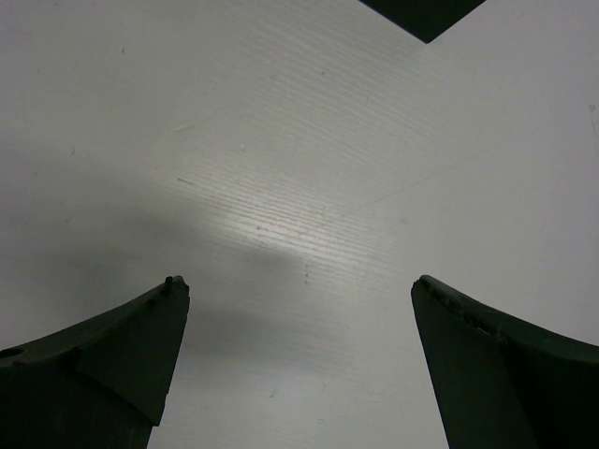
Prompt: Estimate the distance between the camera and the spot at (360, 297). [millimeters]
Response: 252

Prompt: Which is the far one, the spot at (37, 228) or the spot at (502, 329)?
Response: spot at (37, 228)

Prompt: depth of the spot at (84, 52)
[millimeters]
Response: 203

